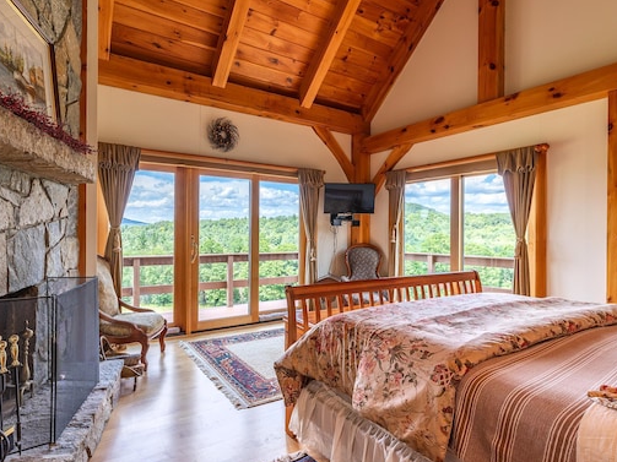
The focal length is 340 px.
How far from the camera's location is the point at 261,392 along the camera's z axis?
261 cm

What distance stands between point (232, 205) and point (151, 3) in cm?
226

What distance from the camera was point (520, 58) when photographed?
12.2 feet

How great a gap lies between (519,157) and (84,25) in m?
4.00

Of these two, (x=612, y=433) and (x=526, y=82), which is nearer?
(x=612, y=433)

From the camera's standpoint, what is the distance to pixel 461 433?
1206mm

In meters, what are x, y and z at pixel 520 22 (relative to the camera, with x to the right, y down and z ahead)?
(2.17, -2.15, 3.72)

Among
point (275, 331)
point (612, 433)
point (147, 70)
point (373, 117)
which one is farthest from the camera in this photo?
point (373, 117)

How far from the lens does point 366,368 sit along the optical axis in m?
1.52

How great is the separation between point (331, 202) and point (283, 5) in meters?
2.46

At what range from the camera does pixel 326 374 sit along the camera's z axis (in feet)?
5.84

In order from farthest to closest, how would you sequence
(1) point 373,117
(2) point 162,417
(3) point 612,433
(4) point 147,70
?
1. (1) point 373,117
2. (4) point 147,70
3. (2) point 162,417
4. (3) point 612,433

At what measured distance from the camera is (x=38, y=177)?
164 cm

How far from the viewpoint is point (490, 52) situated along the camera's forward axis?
3823 millimetres

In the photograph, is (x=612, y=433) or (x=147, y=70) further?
(x=147, y=70)

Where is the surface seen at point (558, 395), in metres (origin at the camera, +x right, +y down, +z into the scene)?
(0.75, 0.50, 1.11)

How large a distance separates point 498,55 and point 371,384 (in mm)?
3838

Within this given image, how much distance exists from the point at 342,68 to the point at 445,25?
50.9 inches

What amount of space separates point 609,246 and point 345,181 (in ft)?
10.1

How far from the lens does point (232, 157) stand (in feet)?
13.8

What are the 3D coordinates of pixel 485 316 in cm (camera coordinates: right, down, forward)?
(89, 44, 182)

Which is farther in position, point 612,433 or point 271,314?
point 271,314

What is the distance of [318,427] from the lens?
73.3 inches
